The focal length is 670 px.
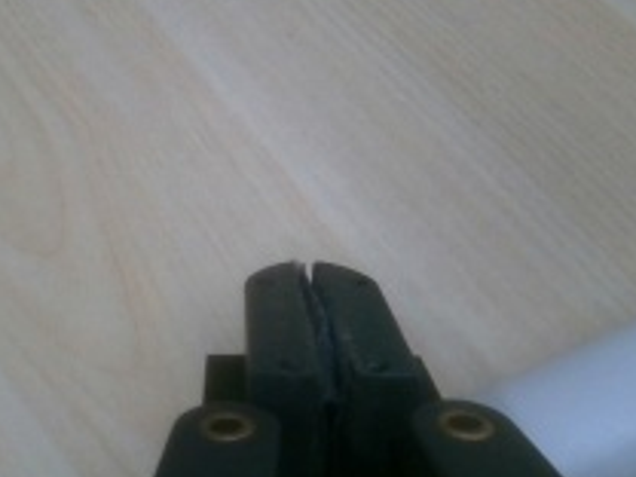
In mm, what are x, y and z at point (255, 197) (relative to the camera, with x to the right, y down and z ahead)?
(-13, -8, 137)

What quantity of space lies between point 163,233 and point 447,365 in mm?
61

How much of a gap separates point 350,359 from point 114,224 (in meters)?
0.073

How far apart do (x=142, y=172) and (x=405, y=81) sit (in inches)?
2.36

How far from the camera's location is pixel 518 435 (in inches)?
2.77

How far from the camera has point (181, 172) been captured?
0.455 feet

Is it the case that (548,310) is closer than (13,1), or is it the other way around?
(548,310)

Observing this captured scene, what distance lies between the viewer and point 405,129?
0.143 meters

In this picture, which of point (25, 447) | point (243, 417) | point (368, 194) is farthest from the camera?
point (368, 194)

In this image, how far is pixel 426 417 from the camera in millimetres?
73

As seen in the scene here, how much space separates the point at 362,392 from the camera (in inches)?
3.00

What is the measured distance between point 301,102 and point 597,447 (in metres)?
0.089

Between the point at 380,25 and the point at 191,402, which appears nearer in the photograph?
the point at 191,402

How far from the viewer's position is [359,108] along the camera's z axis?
14.5cm

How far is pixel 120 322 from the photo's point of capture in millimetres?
126

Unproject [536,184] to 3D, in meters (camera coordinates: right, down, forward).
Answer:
(0.043, -0.010, 0.139)

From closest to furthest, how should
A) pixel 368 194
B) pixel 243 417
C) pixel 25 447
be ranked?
1. pixel 243 417
2. pixel 25 447
3. pixel 368 194

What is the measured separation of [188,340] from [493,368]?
5.7cm

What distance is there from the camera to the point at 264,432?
0.069 m

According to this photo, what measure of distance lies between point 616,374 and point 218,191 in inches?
3.17

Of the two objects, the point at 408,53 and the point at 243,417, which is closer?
the point at 243,417

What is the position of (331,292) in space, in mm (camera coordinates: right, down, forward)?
(2, 8, 95)

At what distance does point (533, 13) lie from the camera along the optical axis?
6.10 inches
